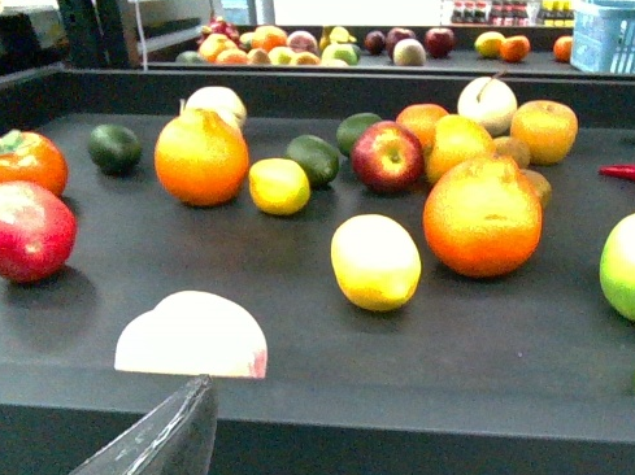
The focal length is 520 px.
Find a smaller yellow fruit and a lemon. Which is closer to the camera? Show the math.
Smaller yellow fruit: at (279, 187), depth ~ 52.5 cm
Lemon: at (375, 261), depth ~ 36.7 cm
Comparison: 36.7 < 52.5
Closer: lemon
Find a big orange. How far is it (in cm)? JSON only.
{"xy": [482, 217], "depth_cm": 40.0}
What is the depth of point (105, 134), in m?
0.625
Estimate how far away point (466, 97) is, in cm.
76.7
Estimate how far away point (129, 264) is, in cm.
45.5
